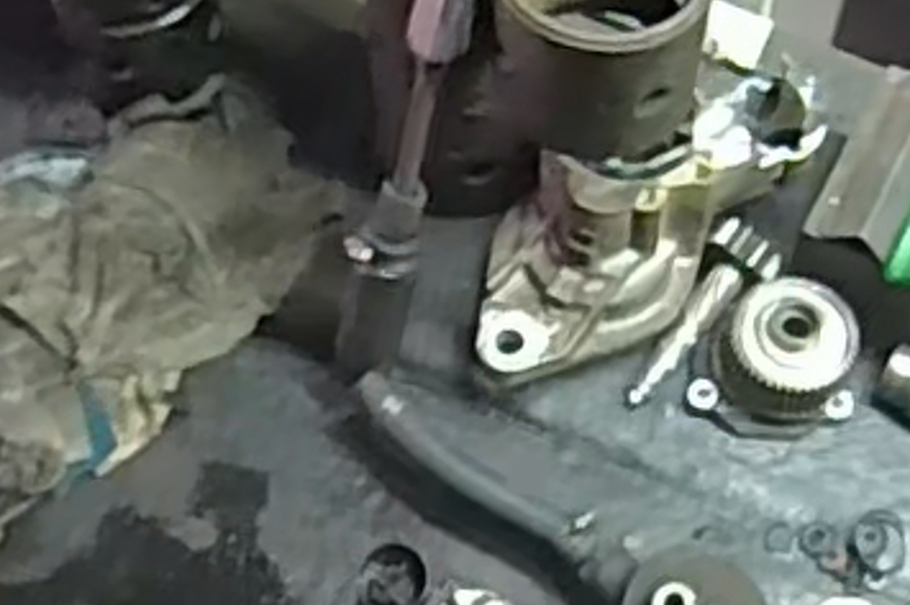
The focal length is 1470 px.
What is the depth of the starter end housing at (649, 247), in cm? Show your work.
Endpoints: (751, 70), (490, 385)
Physical size ≈ 20.0 cm
Size in the image = √((751 - 490)² + (385 - 70)²) = 409 px
Depth = focal length · physical size / size in the image = 1470 · 20.0 / 409 = 71.9 cm
